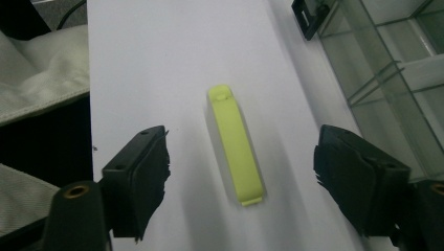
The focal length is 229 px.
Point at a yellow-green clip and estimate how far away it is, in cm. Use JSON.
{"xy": [235, 144], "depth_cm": 11.8}
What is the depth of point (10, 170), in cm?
13.6
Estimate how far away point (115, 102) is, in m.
0.138
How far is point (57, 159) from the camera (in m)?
0.158
